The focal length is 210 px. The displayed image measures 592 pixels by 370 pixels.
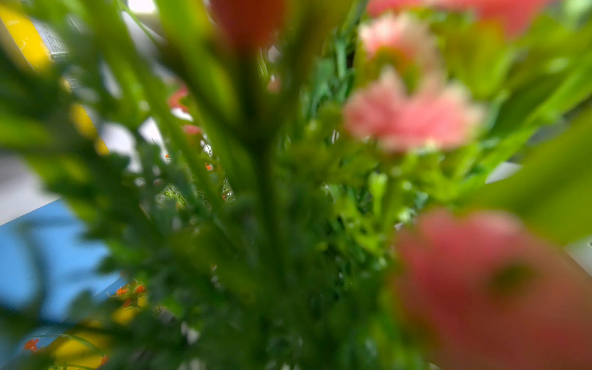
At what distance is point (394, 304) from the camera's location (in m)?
0.054

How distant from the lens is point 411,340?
5.2 cm

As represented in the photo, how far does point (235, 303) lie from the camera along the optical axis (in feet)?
0.212

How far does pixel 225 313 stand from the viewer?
6.5 centimetres

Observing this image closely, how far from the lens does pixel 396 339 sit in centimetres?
6.2

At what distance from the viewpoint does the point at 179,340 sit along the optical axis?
6.7cm

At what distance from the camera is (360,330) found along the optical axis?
0.066 metres

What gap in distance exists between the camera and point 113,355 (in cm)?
6.8

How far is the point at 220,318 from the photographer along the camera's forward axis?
0.071m
